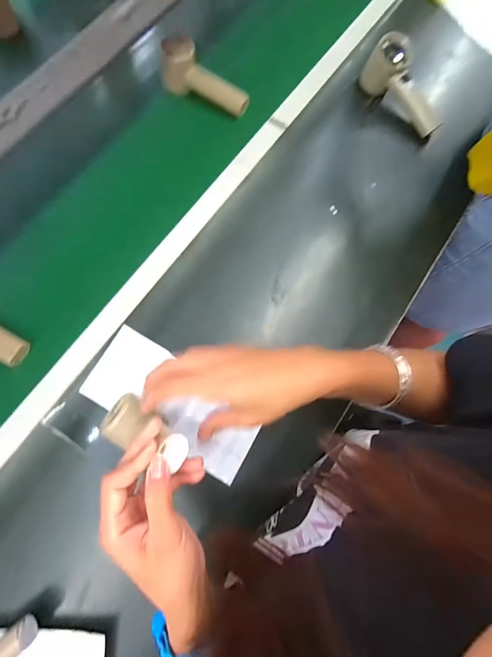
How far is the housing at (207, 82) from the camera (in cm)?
51.0
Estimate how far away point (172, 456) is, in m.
0.253
